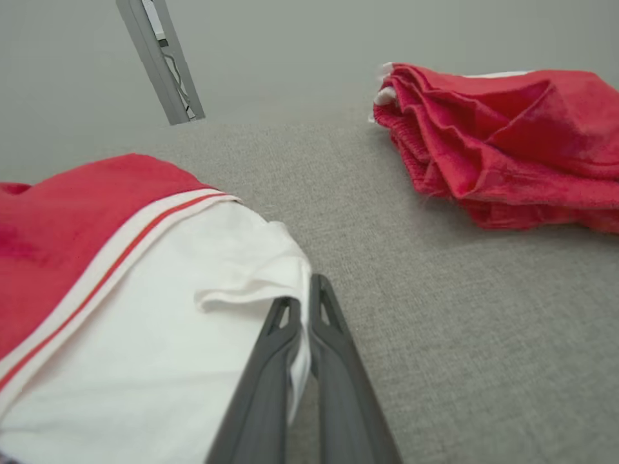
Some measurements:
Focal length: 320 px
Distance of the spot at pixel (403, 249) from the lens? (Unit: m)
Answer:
Approximately 0.155m.
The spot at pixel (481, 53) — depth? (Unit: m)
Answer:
Approximately 0.642m.
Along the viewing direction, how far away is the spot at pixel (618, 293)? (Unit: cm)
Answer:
Approximately 12.8cm.
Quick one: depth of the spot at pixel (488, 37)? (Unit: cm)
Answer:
Approximately 62.5cm.
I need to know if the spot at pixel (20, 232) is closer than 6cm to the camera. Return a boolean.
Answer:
False
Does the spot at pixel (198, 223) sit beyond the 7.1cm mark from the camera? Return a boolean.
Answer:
True
